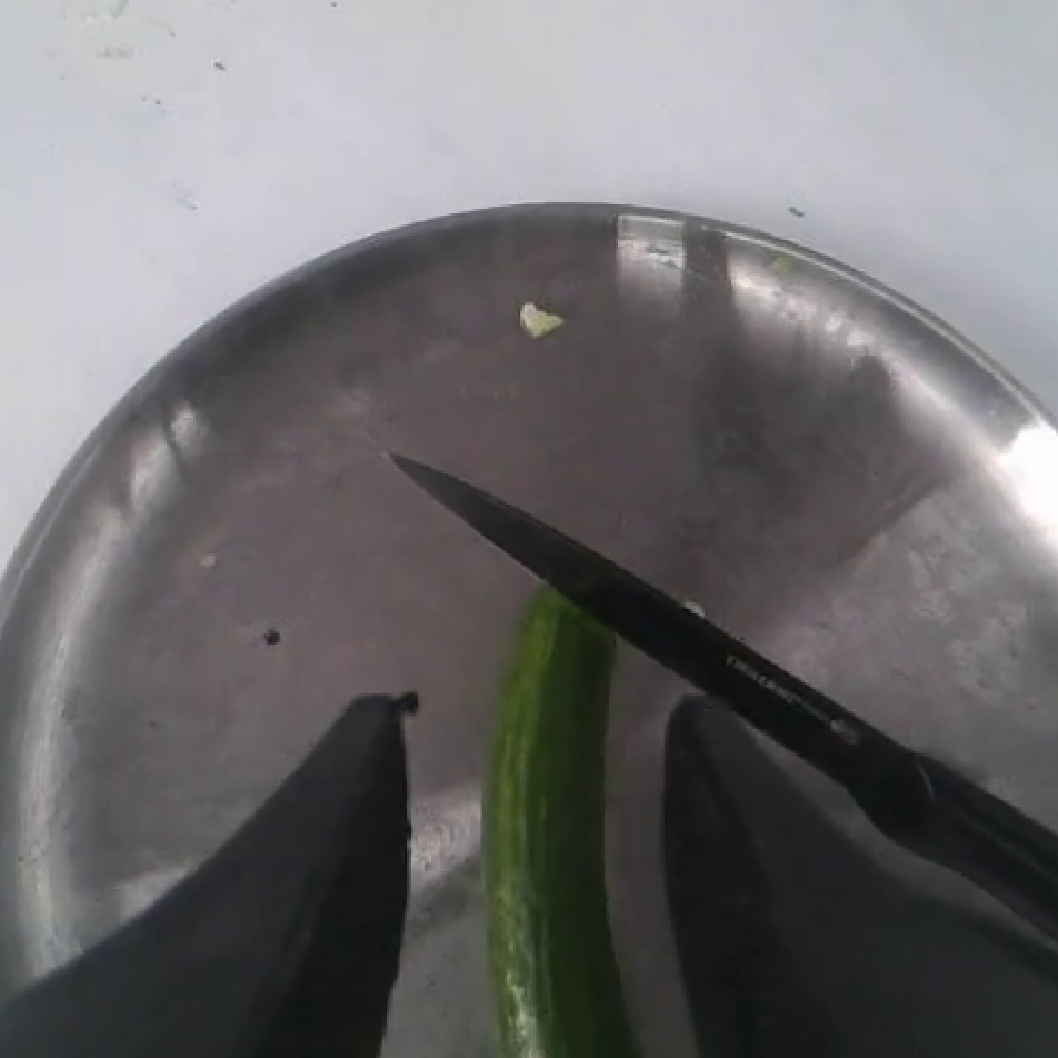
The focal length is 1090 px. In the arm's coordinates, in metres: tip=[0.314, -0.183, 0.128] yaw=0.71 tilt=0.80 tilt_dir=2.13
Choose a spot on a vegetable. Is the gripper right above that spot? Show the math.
Vegetable: at (550, 870)
Where the gripper would land: (447, 872)
Error right in the picture ≈ 0.018 m
Error up in the picture ≈ -0.001 m
Picture right, in the arm's axes = (cos(yaw), sin(yaw)) = (cos(0.71), sin(0.71)) = (0.758, 0.652)
Picture up, in the arm's axes = (-sin(yaw), cos(yaw)) = (-0.652, 0.758)
Move = error right × picture right + error up × picture up = 0.018 × (0.758, 0.652) + (-0.001) × (-0.652, 0.758) = (0.014, 0.011) m
Target = tip + move = (0.314, -0.183) + (0.014, 0.011) = (0.328, -0.172) m
Distance to move = √(0.014² + 0.011²) = 0.018 m
Lined up (within 0.02 m)? 0.018 < 0.02, so yes
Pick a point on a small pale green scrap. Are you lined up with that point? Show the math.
Small pale green scrap: at (539, 323)
Where the gripper would land: (447, 872)
Error right in the picture ≈ 0.019 m
Error up in the picture ≈ 0.131 m
Picture right, in the arm's axes = (cos(yaw), sin(yaw)) = (cos(0.71), sin(0.71)) = (0.758, 0.652)
Picture up, in the arm's axes = (-sin(yaw), cos(yaw)) = (-0.652, 0.758)
Move = error right × picture right + error up × picture up = 0.019 × (0.758, 0.652) + 0.131 × (-0.652, 0.758) = (-0.071, 0.112) m
Target = tip + move = (0.314, -0.183) + (-0.071, 0.112) = (0.243, -0.071) m
Distance to move = √((-0.071)² + 0.112²) = 0.133 m
Lined up (within 0.02 m)? 0.133 ≥ 0.02, so no
